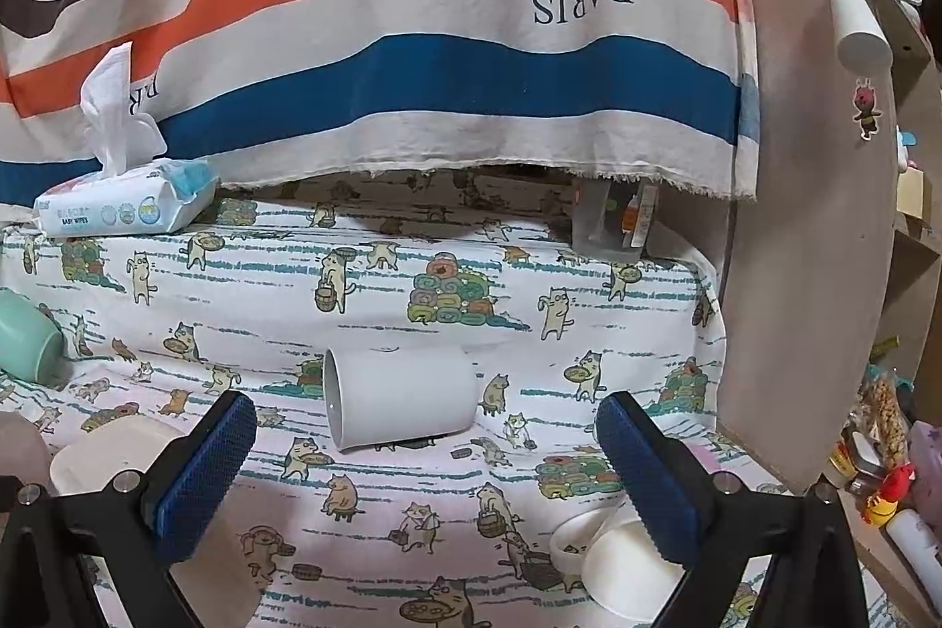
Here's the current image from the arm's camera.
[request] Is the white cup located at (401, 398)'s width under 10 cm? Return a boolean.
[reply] true
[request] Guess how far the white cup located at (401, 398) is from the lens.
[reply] 29.2 cm
